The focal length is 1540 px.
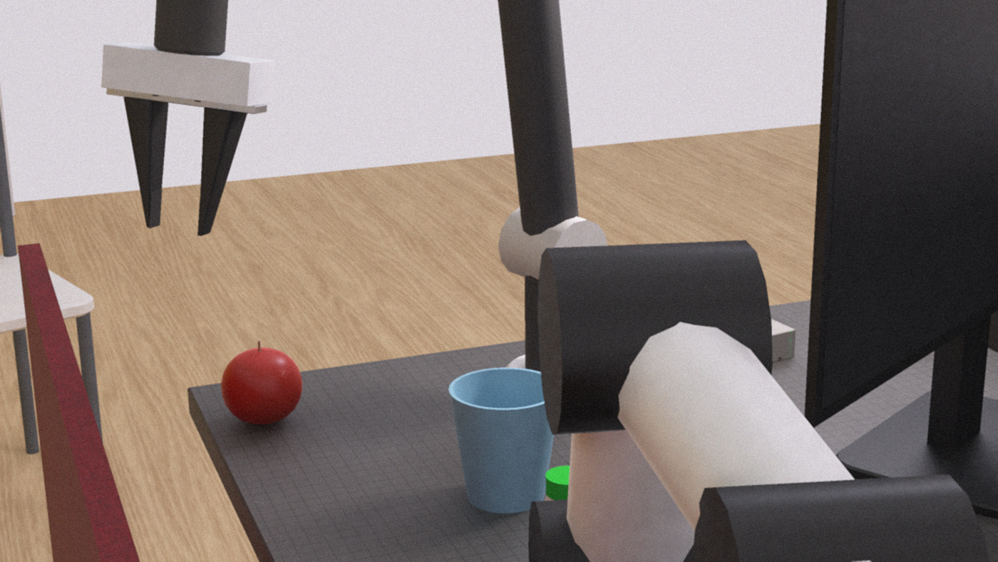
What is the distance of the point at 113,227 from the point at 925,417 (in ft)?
13.646

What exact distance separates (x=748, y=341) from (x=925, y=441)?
0.612 metres

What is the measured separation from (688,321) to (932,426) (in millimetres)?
615

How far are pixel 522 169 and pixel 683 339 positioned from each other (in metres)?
0.611

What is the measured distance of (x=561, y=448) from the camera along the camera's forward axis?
4.480ft

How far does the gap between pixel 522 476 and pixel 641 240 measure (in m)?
3.765

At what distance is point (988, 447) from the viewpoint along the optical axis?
133.4 cm

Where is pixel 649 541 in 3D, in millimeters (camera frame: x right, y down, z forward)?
(86, 149, 880)

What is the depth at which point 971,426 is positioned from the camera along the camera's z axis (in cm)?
134.8

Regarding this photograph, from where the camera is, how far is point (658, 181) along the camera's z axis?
18.674 ft

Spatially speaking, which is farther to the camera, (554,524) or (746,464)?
(554,524)

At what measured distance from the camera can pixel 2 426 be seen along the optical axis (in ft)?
11.745

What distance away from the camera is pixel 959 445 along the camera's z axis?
133.3 cm

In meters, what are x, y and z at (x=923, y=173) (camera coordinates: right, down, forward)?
(0.316, -0.080, 1.143)

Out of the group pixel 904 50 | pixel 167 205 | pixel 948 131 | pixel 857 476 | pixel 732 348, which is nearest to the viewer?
pixel 732 348

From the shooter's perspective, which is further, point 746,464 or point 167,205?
point 167,205

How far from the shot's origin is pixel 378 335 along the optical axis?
13.576ft

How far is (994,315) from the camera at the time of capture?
1.741 metres

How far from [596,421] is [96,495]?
31.8 centimetres

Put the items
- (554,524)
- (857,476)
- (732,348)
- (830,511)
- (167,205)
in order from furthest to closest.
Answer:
(167,205) → (857,476) → (554,524) → (732,348) → (830,511)

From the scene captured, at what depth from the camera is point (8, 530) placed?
3077 millimetres

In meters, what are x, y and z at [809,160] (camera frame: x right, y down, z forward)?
(1.209, -0.470, 5.984)

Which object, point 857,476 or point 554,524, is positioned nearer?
point 554,524
